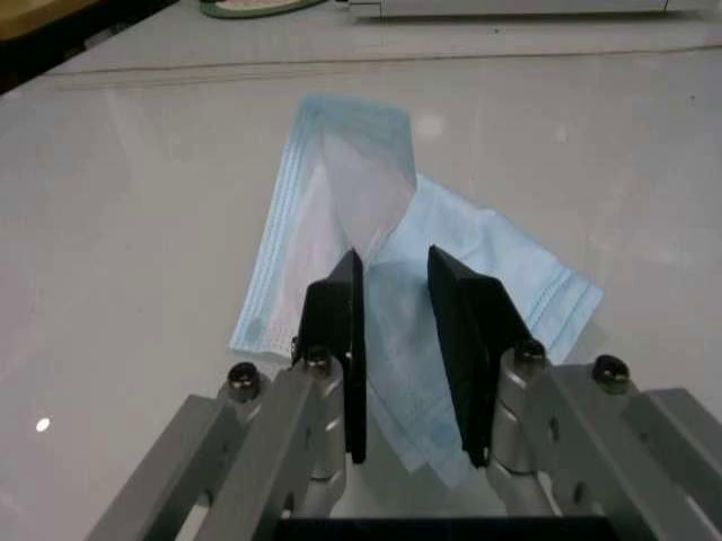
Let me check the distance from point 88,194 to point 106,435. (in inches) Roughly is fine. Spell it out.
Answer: Six inches
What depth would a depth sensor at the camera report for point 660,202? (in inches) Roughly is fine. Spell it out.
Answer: Seven inches
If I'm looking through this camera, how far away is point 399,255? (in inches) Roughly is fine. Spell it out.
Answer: Six inches
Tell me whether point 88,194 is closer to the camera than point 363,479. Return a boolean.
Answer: False
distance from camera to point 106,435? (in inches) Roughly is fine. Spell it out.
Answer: Five inches
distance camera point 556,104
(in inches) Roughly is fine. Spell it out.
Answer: Nine inches
